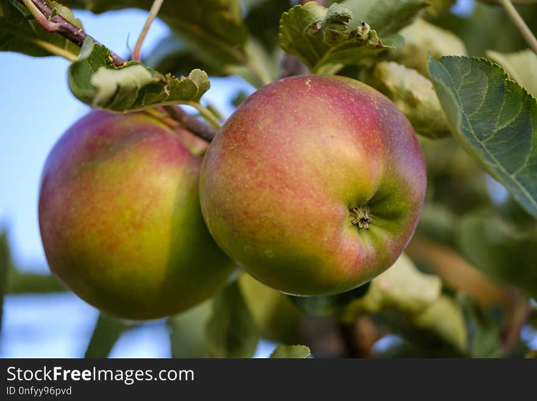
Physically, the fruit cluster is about 13.6 cm in length.
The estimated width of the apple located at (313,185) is 7.7 cm.
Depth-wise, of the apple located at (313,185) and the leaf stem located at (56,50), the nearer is the apple.
